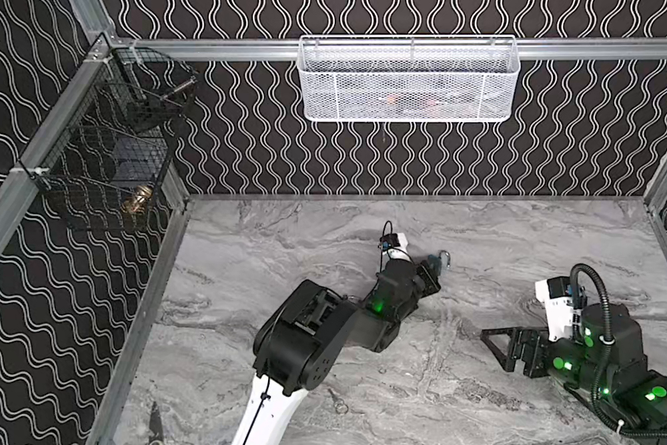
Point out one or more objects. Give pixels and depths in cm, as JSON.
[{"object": "black wire mesh basket", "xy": [105, 166], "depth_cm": 95.6}, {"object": "white wire mesh basket", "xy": [371, 82], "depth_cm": 61.6}]
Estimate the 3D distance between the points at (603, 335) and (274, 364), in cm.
40.9
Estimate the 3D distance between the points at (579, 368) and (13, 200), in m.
0.805
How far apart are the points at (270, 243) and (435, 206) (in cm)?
40.6
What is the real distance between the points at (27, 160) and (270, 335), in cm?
45.9
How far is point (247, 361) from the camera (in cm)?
95.9
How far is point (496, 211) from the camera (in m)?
1.215
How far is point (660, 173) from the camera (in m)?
1.195
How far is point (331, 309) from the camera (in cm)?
68.8
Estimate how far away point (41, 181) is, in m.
0.721
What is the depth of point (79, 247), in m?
0.874
